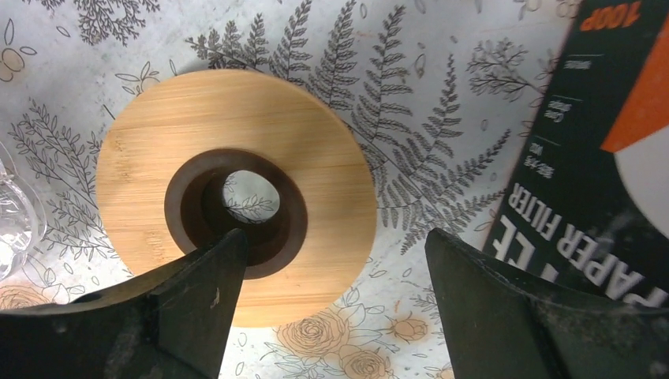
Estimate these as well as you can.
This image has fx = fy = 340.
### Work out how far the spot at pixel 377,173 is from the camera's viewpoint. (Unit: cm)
16.3 centimeters.

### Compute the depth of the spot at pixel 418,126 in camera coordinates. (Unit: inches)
6.1 inches.

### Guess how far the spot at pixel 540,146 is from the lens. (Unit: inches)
5.5 inches.

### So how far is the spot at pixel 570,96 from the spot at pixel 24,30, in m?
0.225 meters.

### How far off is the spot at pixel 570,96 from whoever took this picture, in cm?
12.8 centimeters.

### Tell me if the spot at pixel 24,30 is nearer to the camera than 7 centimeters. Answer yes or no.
No.

